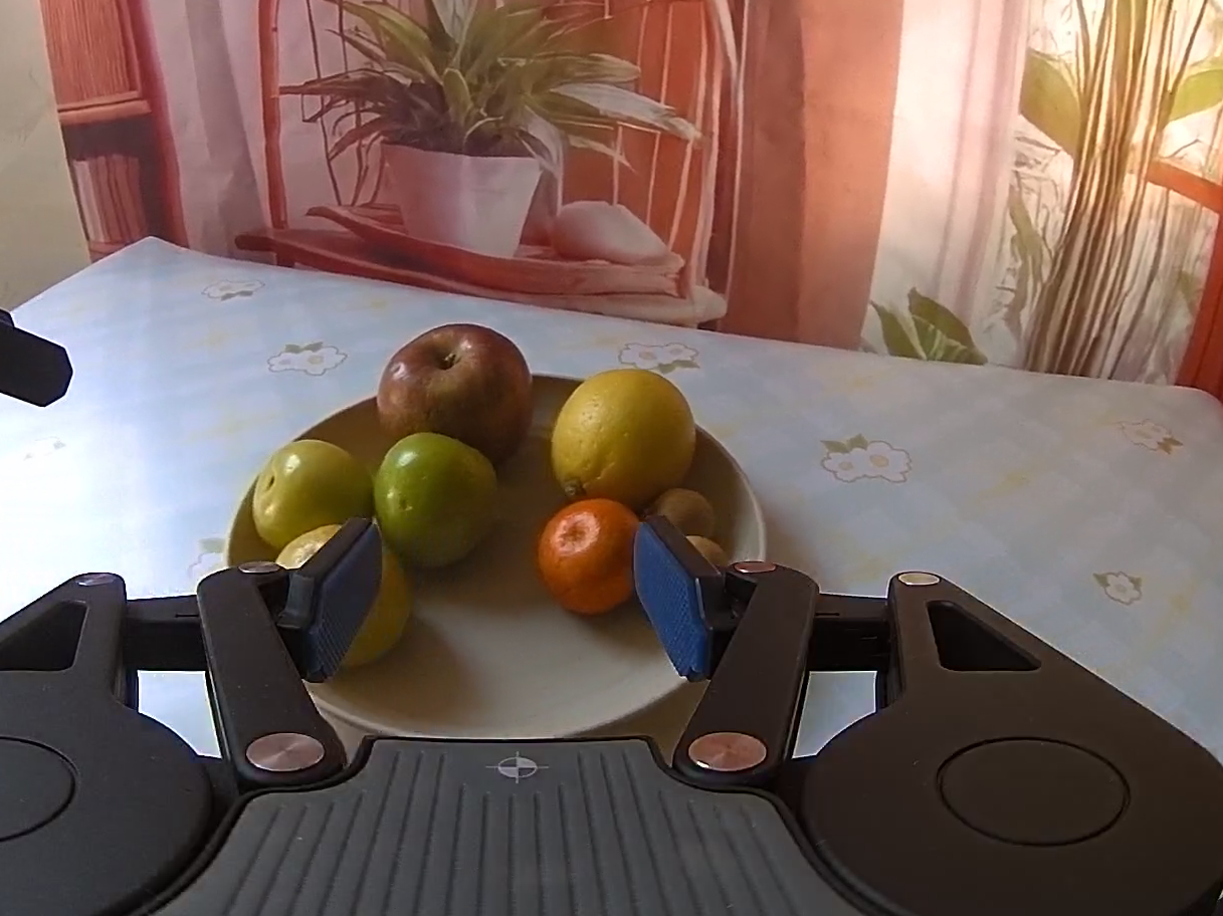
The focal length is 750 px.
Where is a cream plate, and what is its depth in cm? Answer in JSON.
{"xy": [489, 658], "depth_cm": 23.5}
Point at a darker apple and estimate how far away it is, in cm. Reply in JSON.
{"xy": [461, 382], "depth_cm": 29.2}
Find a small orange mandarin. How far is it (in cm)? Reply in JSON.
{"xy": [584, 549], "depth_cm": 23.7}
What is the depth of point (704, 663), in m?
0.10
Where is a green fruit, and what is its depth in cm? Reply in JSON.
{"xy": [433, 481], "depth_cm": 25.4}
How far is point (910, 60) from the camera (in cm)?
42.0
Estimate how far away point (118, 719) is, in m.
0.06
